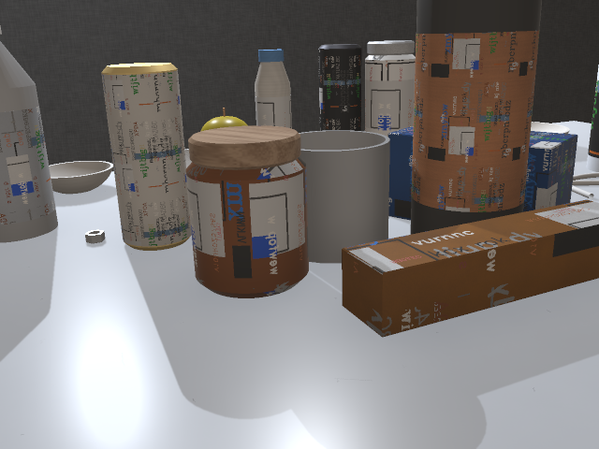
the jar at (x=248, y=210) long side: 10.7 centimetres
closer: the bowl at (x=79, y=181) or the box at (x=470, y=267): the box
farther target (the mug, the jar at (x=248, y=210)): the mug
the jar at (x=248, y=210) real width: 7.0 centimetres
